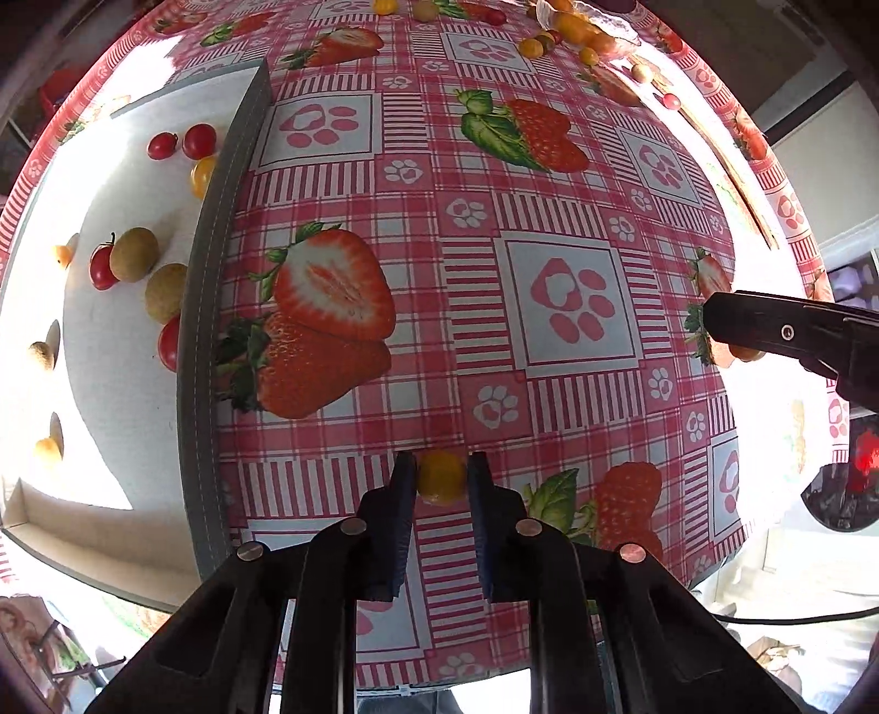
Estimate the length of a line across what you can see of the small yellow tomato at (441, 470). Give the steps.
Physical size ≈ 2.1 cm
Edges: (441, 449), (441, 505)
Apparent size = 505 − 449 = 56 px
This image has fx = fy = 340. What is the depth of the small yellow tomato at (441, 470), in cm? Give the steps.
Distance = focal length × physical size ÷ apparent size = 340 × 2.1 ÷ 56 = 12.8 cm
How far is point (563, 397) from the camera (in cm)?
14.6
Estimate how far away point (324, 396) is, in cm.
13.0
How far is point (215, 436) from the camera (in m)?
0.119
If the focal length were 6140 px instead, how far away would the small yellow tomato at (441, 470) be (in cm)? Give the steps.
Distance = focal length × physical size ÷ apparent size = 6140 × 2.1 ÷ 56 = 230.2 cm
